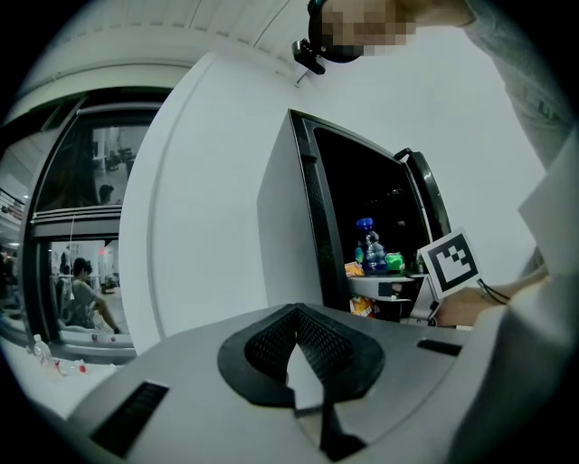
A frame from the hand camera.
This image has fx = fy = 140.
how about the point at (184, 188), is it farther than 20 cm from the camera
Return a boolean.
true
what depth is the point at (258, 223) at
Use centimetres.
48.5
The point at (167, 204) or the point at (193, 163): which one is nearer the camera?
point at (167, 204)
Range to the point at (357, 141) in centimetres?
22.1
